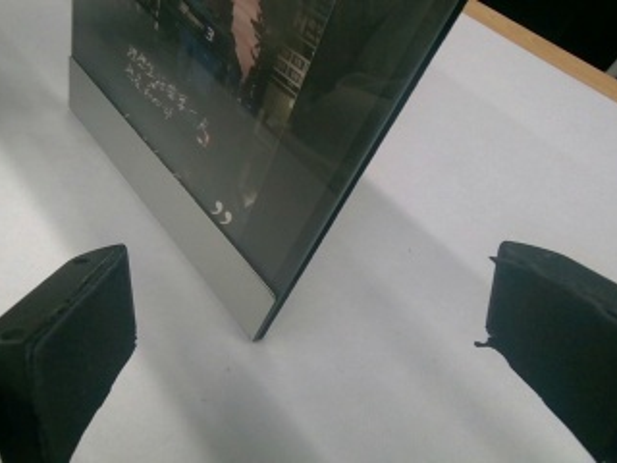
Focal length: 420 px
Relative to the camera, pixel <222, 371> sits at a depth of 14.9 cm.
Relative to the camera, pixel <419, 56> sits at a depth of 8.7 cm.
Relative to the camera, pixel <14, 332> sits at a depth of 5.7 cm.
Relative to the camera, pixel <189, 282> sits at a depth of 16.7 cm.
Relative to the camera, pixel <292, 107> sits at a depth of 11.3 cm.
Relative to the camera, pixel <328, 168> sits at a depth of 11.0 cm.
